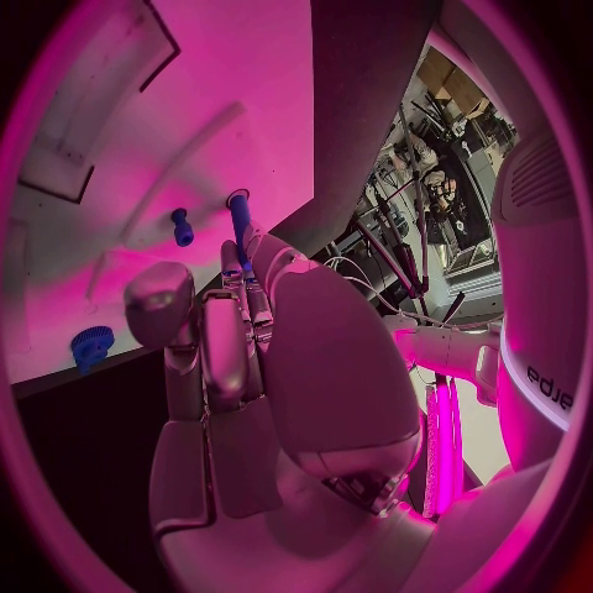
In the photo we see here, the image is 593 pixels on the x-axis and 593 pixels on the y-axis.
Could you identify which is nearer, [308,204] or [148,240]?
[148,240]

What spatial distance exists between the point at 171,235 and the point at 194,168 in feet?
0.177

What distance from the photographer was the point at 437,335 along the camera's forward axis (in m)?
0.305

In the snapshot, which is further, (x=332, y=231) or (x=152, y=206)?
(x=332, y=231)

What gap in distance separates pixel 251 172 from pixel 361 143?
0.502 feet

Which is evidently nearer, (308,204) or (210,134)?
(210,134)

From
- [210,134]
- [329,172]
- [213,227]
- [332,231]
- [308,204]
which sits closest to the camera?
[210,134]

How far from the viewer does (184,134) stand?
6.3cm

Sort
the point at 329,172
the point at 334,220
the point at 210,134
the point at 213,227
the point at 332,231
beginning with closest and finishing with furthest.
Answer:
the point at 210,134
the point at 213,227
the point at 329,172
the point at 334,220
the point at 332,231

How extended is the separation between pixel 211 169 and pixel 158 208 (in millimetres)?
42

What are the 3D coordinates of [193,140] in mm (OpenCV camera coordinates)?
(-56, -70, 68)

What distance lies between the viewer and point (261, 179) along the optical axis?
136 millimetres

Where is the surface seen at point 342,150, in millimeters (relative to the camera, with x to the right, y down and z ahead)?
(60, -140, 167)

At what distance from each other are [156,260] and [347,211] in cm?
41.6

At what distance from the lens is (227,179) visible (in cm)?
11.0

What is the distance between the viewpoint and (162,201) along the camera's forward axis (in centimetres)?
8.4

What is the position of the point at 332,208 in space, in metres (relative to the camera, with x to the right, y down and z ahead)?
(0.083, -0.144, 0.321)

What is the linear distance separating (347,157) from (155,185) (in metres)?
0.215

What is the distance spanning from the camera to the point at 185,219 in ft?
0.363

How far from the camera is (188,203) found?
0.100 metres

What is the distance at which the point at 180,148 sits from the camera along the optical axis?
6.7 cm

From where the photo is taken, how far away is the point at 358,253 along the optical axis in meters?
1.444

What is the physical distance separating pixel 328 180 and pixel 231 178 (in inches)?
6.08
